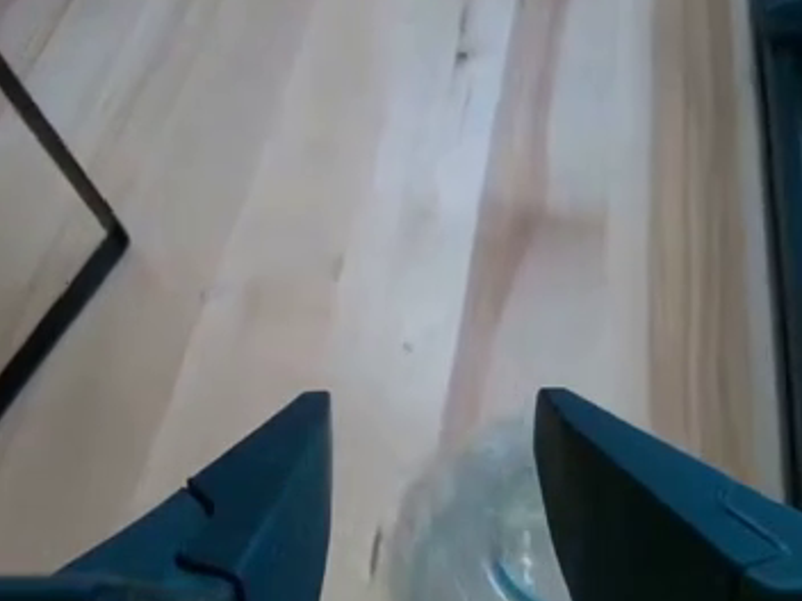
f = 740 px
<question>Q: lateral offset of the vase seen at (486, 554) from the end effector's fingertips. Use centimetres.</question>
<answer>right: 2.0 cm</answer>
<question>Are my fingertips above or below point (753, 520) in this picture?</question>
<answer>above</answer>
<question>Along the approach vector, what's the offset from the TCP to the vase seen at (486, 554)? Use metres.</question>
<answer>0.067 m</answer>
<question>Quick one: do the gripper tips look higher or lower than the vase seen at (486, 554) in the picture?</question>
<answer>higher</answer>
